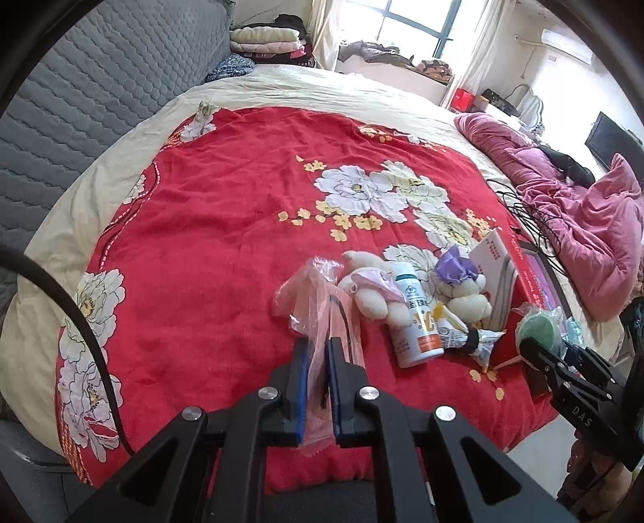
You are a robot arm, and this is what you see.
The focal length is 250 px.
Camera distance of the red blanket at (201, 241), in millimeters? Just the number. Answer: 274
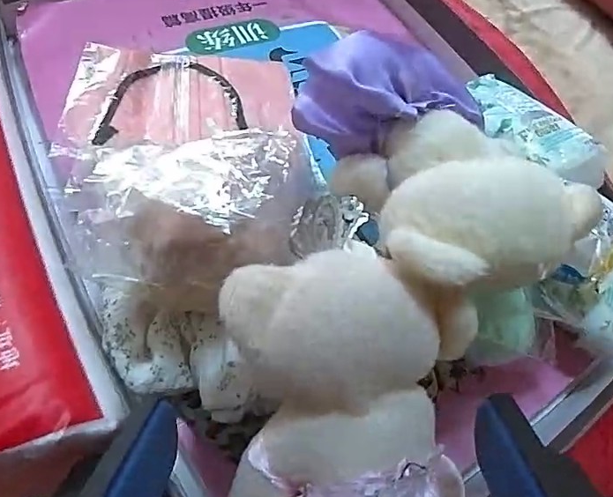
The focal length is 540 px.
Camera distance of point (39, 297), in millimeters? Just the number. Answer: 102
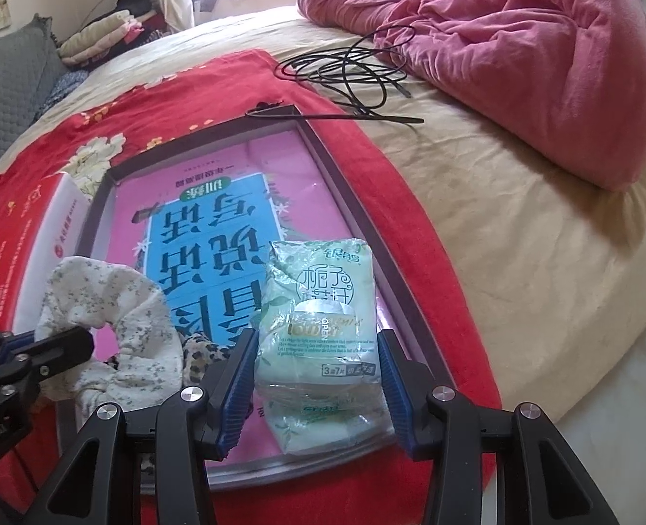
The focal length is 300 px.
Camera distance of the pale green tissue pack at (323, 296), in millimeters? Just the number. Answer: 124
